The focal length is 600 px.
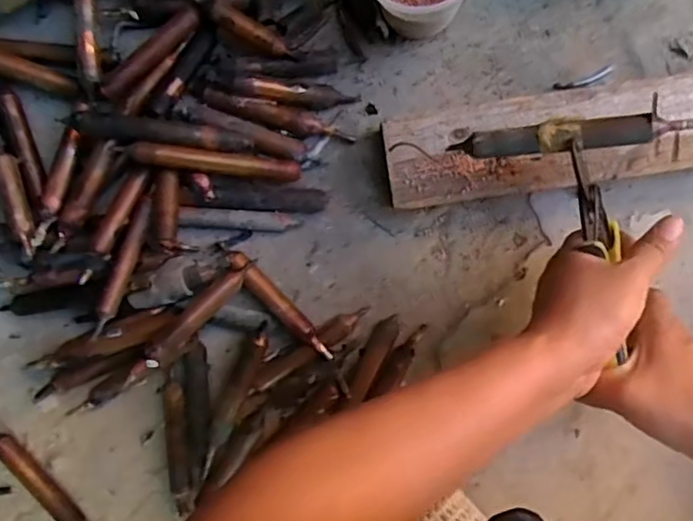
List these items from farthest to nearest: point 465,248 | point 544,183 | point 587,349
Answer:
1. point 465,248
2. point 544,183
3. point 587,349

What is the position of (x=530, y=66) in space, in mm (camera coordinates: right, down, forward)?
(154, -161, 503)

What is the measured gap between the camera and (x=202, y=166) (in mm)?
477

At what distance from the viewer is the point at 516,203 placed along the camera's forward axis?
505 mm

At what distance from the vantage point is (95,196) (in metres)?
0.490

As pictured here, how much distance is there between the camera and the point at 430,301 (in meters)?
0.514

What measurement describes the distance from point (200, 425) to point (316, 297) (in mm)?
146

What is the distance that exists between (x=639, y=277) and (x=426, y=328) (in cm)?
18.8

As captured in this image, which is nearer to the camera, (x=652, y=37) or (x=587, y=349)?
(x=587, y=349)

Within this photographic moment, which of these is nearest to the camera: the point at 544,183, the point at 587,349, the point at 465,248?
the point at 587,349

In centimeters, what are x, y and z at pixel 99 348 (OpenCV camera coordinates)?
(-20.0, 7.1, 48.8)

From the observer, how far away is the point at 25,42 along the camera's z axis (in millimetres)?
492

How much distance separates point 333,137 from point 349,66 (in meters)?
0.061

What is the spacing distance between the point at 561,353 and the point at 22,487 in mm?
472

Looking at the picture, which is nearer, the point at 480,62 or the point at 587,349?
the point at 587,349

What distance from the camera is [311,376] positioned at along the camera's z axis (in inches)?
19.92

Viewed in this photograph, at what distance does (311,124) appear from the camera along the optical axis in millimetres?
500

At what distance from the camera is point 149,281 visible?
49.3 cm

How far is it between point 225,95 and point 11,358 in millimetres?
291

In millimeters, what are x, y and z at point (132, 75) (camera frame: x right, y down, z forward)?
(-171, -147, 482)

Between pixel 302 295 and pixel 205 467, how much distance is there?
0.169m

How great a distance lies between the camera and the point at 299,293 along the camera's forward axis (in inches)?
20.78

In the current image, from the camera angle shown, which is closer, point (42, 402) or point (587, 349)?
point (587, 349)
